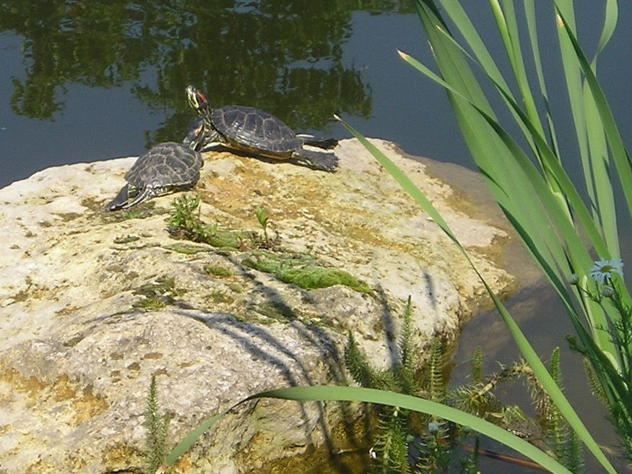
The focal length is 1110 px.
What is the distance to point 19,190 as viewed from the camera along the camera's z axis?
5.02 m

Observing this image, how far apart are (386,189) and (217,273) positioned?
162cm

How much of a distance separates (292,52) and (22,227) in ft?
9.72

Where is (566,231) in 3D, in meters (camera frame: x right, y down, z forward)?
(0.40, -0.01, 1.87)

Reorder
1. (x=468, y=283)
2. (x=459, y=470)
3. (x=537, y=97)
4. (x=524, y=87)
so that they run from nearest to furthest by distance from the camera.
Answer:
(x=524, y=87) → (x=459, y=470) → (x=468, y=283) → (x=537, y=97)

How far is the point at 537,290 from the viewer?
5284mm

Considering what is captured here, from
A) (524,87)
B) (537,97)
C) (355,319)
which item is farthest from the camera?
(537,97)

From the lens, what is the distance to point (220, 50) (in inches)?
279

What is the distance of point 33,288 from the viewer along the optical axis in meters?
4.35

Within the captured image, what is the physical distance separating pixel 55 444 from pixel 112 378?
28cm

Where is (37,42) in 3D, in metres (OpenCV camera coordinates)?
(-1.78, -1.25, 6.95)

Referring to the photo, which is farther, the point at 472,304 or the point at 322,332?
the point at 472,304

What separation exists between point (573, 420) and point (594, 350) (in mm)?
205

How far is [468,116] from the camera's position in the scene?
1.91 metres

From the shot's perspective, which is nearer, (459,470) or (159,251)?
(459,470)

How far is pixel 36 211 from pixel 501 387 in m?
2.14

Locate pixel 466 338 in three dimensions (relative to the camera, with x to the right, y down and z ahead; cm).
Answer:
(63, 43, 482)

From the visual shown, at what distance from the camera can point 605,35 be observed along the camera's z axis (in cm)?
214

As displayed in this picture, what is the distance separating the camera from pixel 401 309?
14.4 feet

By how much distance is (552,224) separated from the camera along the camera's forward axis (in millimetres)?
2176

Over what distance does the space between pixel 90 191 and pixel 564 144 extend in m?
2.90

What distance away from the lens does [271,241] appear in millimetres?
4629
